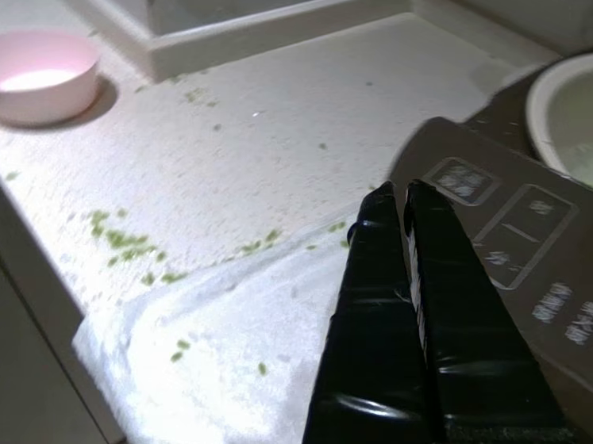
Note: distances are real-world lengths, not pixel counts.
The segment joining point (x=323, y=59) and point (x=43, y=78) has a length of 30.4 cm.
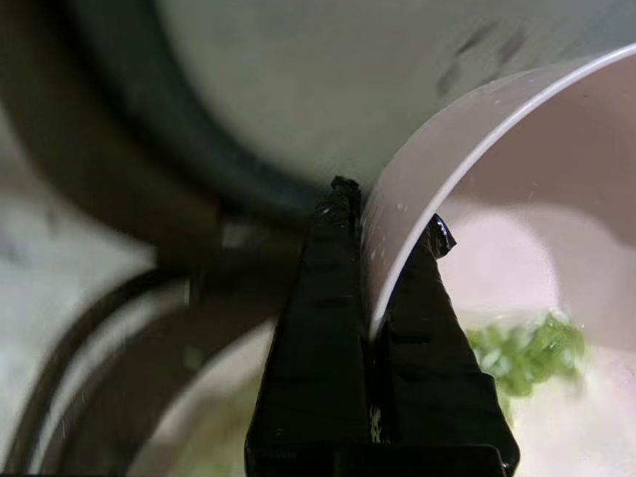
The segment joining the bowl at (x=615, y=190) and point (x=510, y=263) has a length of 3.7 cm.
